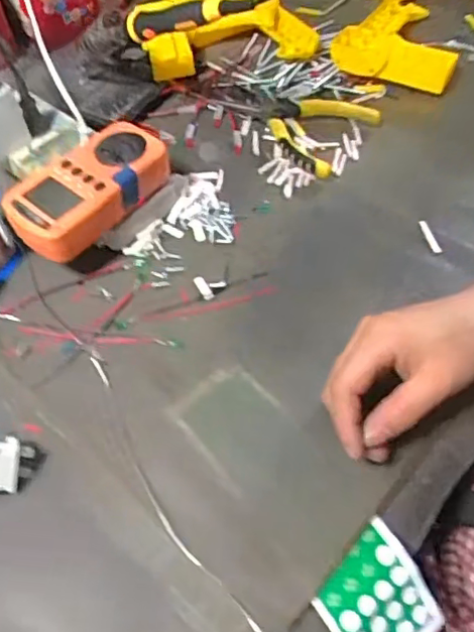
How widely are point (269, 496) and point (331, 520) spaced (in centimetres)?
3.8

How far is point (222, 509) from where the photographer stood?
36.5 cm

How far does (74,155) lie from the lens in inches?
18.36

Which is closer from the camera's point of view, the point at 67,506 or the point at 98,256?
the point at 67,506

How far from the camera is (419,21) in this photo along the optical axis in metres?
0.645

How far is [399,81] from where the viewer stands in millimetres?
585

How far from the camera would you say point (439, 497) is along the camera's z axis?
1.258ft

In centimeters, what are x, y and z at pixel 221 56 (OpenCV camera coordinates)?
(-1.7, -28.7, 64.0)

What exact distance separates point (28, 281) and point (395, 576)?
0.332 meters

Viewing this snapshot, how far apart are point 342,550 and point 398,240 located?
0.786 feet

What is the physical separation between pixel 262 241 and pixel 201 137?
0.147 meters

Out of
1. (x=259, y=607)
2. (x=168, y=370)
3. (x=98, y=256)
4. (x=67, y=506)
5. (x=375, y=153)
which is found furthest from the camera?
(x=375, y=153)

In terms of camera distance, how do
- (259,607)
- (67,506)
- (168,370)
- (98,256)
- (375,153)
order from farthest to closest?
1. (375,153)
2. (98,256)
3. (168,370)
4. (67,506)
5. (259,607)

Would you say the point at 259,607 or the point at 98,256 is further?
the point at 98,256

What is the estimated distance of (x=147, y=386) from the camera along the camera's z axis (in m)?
0.412

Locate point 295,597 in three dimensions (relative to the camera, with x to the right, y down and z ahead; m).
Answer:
(0.032, 0.156, 0.338)

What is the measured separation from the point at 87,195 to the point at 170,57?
22.1cm

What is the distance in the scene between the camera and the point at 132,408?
0.404 metres

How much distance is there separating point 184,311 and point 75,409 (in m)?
0.107

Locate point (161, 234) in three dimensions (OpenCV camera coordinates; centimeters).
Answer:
(-6.3, -6.8, 48.7)

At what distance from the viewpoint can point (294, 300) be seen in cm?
44.7

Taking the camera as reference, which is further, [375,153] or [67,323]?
[375,153]

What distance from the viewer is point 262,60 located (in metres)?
0.628
